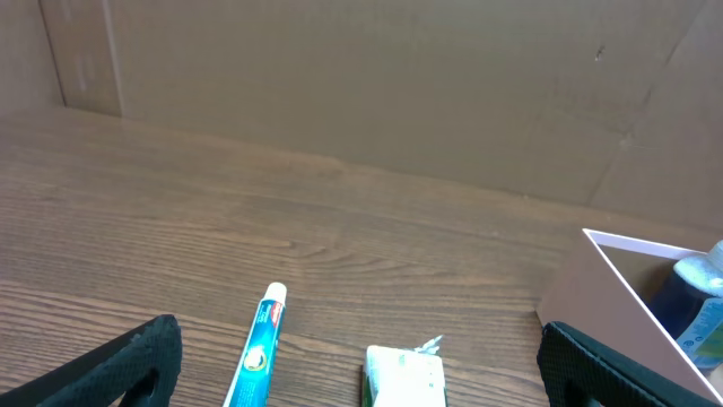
> Distance the end effector must still advance to come level with the toothpaste tube near (254,354)?
0.113 meters along the approach axis.
> Compared with the jaws, is the bottle near (686,304) on the left or the right?
Easy: right.
> What translation, sideways and vertical only, points the jaws at the toothpaste tube near (254,354)?
Approximately 0.075 meters to the left and 0.135 meters down.
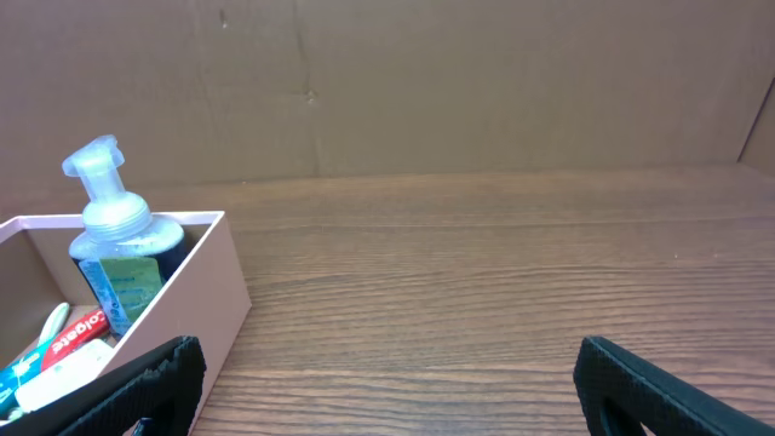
> Distance the end effector must still advance to come level with the toothpaste tube near (87,328)?
0.183 meters along the approach axis.
> Compared with the jaws, is the bottle on the left or the right?
Easy: left.
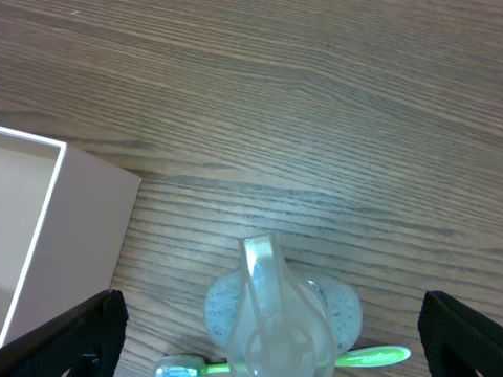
> Distance the end effector must still advance to come level with the green toothbrush near (376,356)?
0.103 meters along the approach axis.
> Compared with the jaws, is the green toothbrush near (376,356) on the left or the right?
Easy: right.
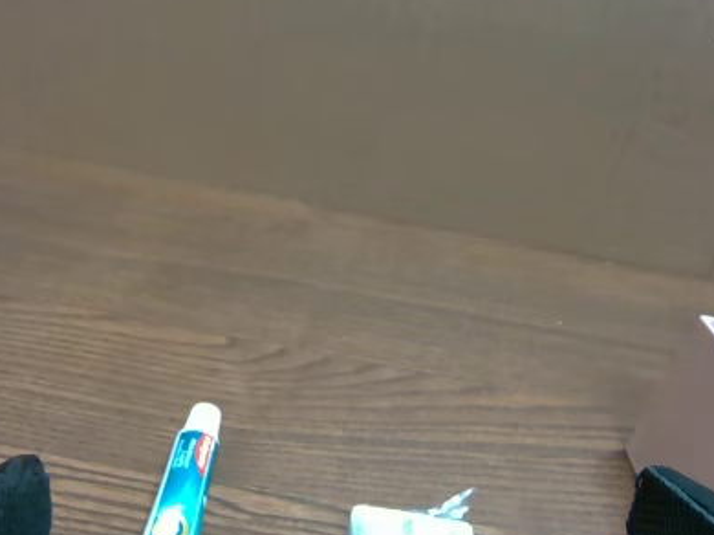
> Distance the end effector must still advance to come level with the toothpaste tube near (178,528)?
0.109 meters along the approach axis.
> Compared with the jaws, is the toothpaste tube near (178,528) on the left or the right?
Easy: left.
